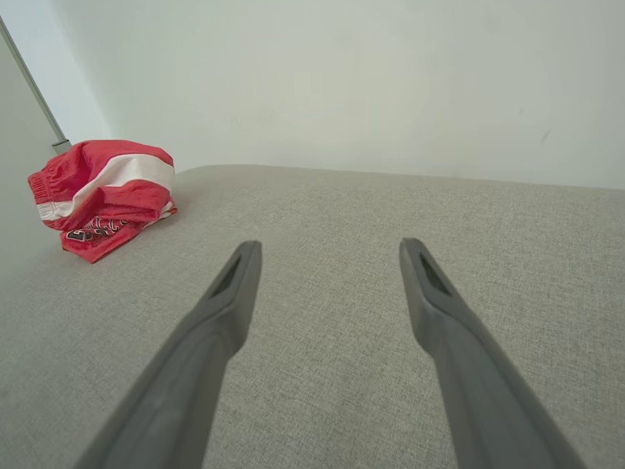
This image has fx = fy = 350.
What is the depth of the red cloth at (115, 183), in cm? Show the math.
Actual size ≈ 14.5 cm
Edges: (48, 226), (165, 153)
Apparent size = √((165 − 48)² + (226 − 153)²) = 138 px
Depth = focal length × actual size / apparent size = 350 × 14.5 / 138 = 36.8 cm
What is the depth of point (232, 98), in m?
0.724
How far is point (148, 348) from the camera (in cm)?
24.2
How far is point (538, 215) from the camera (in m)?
0.282
